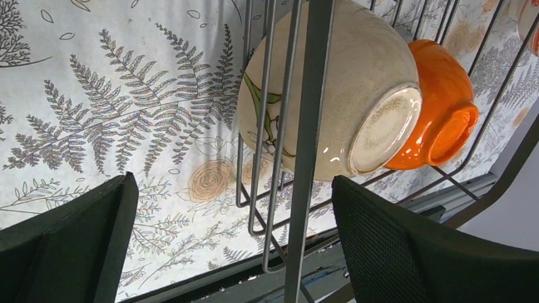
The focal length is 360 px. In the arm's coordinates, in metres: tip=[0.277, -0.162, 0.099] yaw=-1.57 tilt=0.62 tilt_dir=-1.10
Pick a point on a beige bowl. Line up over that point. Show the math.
Beige bowl: at (371, 92)
Where the gripper would land: (152, 92)
Error right in the image ≈ 0.083 m
Error up in the image ≈ 0.016 m
Image right, in the arm's axes = (cos(yaw), sin(yaw)) = (cos(-1.57), sin(-1.57)) = (0.001, -1.000)
Image up, in the arm's axes = (-sin(yaw), cos(yaw)) = (1.000, 0.001)
Move = error right × image right + error up × image up = 0.083 × (0.001, -1.000) + 0.016 × (1.000, 0.001) = (0.016, -0.083) m
Target = tip + move = (0.277, -0.162) + (0.016, -0.083) = (0.293, -0.245) m
Length of the move = √(0.016² + (-0.083)²) = 0.085 m
Already lined up (within 0.02 m)? 0.085 ≥ 0.02, so no
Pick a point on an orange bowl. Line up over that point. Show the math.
Orange bowl: at (442, 131)
Where the gripper would land: (152, 92)
Error right in the image ≈ 0.186 m
Error up in the image ≈ -0.048 m
Image right, in the arm's axes = (cos(yaw), sin(yaw)) = (cos(-1.57), sin(-1.57)) = (0.001, -1.000)
Image up, in the arm's axes = (-sin(yaw), cos(yaw)) = (1.000, 0.001)
Move = error right × image right + error up × image up = 0.186 × (0.001, -1.000) + (-0.048) × (1.000, 0.001) = (-0.048, -0.186) m
Target = tip + move = (0.277, -0.162) + (-0.048, -0.186) = (0.229, -0.348) m
Length of the move = √((-0.048)² + (-0.186)²) = 0.192 m
Already lined up (within 0.02 m)? 0.192 ≥ 0.02, so no
